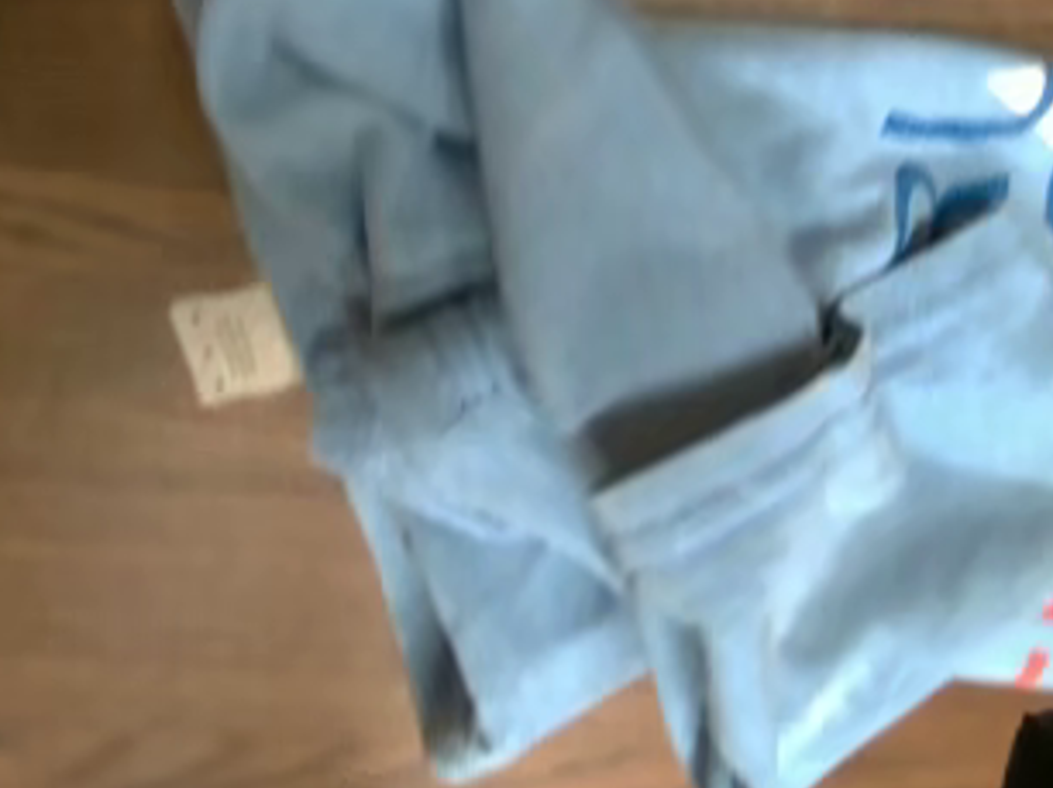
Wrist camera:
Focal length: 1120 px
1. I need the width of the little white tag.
Roughly 22 millimeters.
